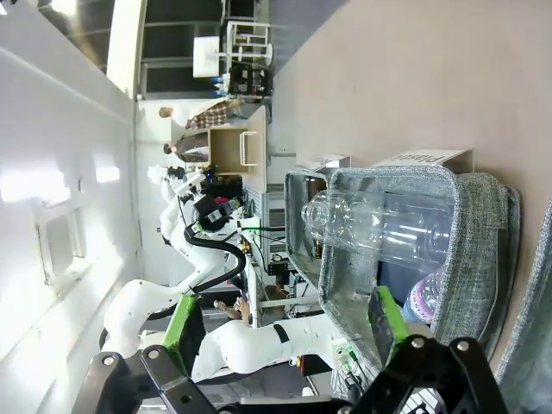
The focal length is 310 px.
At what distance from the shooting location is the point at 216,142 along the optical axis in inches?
100.21

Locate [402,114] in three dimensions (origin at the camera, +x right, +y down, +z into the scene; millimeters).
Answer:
(183, -144, 417)

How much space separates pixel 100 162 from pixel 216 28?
10.346 ft

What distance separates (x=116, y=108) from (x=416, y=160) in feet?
16.06

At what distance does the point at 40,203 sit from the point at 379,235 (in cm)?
266.0

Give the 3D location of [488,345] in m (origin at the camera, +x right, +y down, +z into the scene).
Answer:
(0.216, 0.135, 0.248)

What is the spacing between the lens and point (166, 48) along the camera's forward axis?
4.82 metres

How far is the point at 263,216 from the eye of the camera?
2.12 meters

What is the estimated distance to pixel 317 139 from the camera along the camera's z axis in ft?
2.49

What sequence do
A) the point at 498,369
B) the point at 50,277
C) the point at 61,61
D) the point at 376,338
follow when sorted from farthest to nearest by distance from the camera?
1. the point at 61,61
2. the point at 50,277
3. the point at 498,369
4. the point at 376,338

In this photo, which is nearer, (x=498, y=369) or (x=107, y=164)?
(x=498, y=369)

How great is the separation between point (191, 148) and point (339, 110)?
176.75 inches

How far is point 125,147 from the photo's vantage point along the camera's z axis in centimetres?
458.7

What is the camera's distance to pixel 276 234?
218.6 centimetres

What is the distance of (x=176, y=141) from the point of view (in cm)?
496.3

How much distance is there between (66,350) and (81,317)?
1.566ft

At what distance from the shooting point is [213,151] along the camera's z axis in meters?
2.56

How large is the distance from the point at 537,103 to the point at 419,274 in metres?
0.27

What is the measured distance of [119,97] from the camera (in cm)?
427.3

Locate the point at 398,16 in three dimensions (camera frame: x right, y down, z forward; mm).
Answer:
(184, -295, 382)

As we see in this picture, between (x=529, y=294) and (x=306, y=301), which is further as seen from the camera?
(x=306, y=301)

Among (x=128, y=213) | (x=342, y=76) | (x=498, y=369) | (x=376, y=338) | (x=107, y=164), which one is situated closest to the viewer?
(x=376, y=338)

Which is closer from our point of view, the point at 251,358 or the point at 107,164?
the point at 251,358
